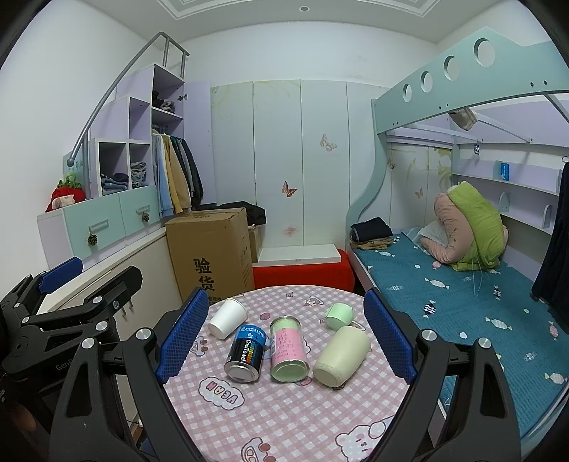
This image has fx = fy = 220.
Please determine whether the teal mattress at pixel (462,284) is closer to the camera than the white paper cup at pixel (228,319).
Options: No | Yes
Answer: No
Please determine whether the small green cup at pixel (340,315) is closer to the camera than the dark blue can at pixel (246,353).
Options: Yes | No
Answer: No
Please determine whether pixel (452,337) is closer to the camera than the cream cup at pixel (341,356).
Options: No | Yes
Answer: No
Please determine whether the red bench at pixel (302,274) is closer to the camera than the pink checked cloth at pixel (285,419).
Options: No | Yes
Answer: No
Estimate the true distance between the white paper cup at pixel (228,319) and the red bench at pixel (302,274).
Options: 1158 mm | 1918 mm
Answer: 1158 mm
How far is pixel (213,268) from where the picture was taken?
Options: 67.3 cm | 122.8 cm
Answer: 122.8 cm
